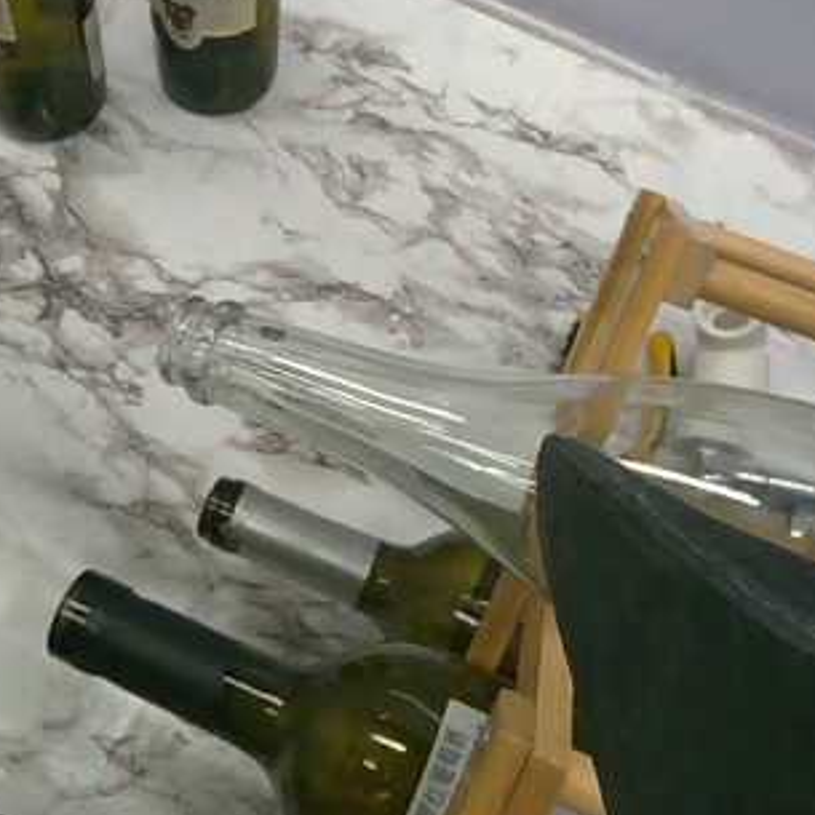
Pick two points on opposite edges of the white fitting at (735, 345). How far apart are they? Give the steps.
Real size ≈ 3.3 cm
Opposite edges: (697, 344), (766, 347)
Size in pixels = sqrt((766 - 697)^2 + (347 - 344)^2) = 69 px
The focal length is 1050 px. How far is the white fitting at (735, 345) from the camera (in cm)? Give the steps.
Distance from the camera = focal length * real size / size in pixels = 1050 * 3.3 / 69 = 50.2 cm
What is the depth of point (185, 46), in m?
0.587
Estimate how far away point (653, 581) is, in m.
0.105
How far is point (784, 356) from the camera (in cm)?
55.7
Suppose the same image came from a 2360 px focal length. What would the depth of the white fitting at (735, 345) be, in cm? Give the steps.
Distance from the camera = focal length * real size / size in pixels = 2360 * 3.3 / 69 = 112.9 cm
